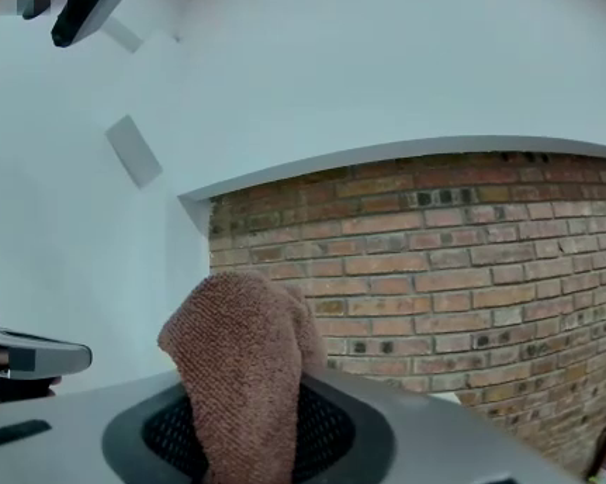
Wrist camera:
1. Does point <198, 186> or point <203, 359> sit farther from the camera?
point <198, 186>
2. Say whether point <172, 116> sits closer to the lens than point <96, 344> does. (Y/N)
N
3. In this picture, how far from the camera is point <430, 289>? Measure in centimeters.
~58.6 cm
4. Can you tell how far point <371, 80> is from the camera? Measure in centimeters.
~54.9 cm
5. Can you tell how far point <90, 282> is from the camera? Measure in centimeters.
~42.9 cm
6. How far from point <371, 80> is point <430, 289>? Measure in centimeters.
~60.7 cm
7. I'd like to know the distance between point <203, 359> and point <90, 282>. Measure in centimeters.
~71.0 cm
